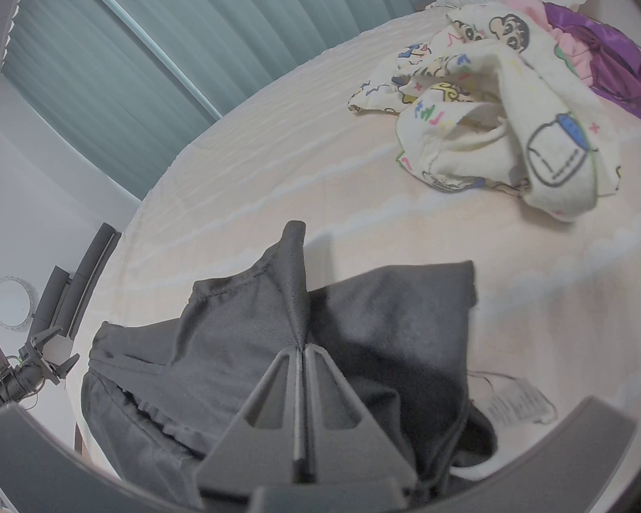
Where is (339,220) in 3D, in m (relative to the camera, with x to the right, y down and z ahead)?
(0.015, -0.028, 0.162)

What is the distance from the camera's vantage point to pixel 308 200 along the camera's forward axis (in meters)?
0.19

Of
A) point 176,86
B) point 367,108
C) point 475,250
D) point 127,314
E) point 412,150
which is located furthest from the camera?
point 176,86

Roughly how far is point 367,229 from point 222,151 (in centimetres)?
50.0

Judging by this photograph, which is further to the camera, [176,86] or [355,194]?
[176,86]

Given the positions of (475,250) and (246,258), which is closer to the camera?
(475,250)

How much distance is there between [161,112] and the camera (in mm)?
1048

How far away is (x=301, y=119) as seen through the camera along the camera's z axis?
31.2 cm

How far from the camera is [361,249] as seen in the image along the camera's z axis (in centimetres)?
14.0

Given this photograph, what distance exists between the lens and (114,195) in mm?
1500

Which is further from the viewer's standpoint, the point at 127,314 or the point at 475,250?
the point at 127,314

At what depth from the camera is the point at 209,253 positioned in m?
0.23

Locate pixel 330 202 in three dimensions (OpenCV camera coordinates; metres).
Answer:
(0.009, -0.046, 0.176)

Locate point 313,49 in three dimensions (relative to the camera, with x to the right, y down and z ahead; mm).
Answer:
(-8, -1185, 866)

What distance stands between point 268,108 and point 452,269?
614mm

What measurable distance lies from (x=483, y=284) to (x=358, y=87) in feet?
1.14

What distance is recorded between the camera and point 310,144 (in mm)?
247

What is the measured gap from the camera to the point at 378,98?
18.6 centimetres

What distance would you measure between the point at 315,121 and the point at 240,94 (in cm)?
126.2

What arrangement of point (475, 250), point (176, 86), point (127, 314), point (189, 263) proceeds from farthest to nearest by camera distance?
point (176, 86) → point (127, 314) → point (189, 263) → point (475, 250)

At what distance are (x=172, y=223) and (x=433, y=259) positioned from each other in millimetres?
464

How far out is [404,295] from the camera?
95 millimetres

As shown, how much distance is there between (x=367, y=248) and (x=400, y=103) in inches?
6.38
